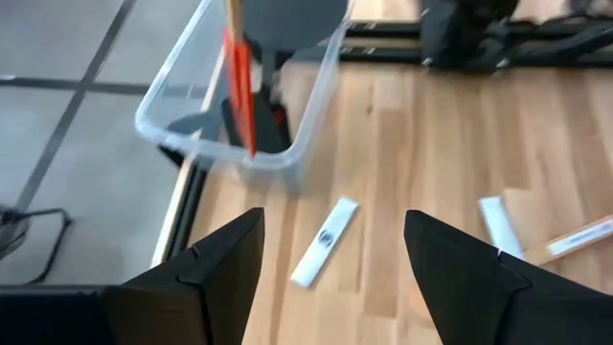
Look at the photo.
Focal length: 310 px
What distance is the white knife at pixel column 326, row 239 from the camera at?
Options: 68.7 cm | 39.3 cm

39.3 cm

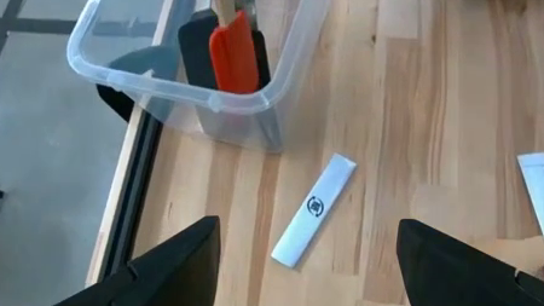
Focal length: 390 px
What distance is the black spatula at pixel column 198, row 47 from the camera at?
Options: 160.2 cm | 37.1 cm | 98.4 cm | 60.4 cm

37.1 cm

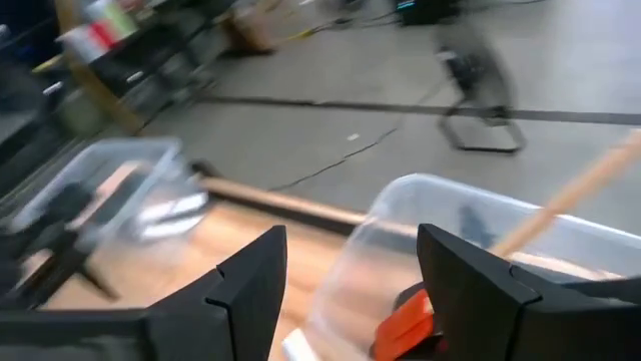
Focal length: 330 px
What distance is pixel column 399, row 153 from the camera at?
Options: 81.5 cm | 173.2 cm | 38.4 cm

173.2 cm

